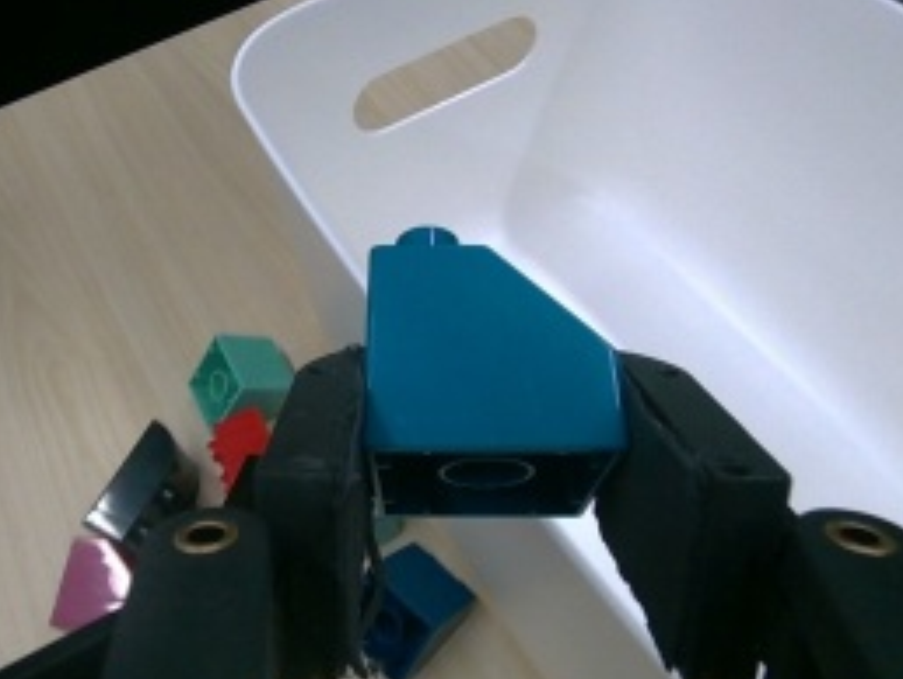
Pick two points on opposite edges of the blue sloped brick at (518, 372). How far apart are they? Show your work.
True size ≈ 3.0 cm
Edges: (365, 372), (617, 372)
Size in pixels = 617 − 365 = 252 px
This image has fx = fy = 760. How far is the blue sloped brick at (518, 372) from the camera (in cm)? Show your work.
Distance from the camera = focal length × true size / size in pixels = 760 × 3.0 / 252 = 9.0 cm
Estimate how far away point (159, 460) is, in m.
0.29
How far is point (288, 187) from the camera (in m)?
0.20
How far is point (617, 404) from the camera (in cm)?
8.9
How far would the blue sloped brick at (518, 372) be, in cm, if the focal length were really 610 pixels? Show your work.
Distance from the camera = focal length × true size / size in pixels = 610 × 3.0 / 252 = 7.3 cm
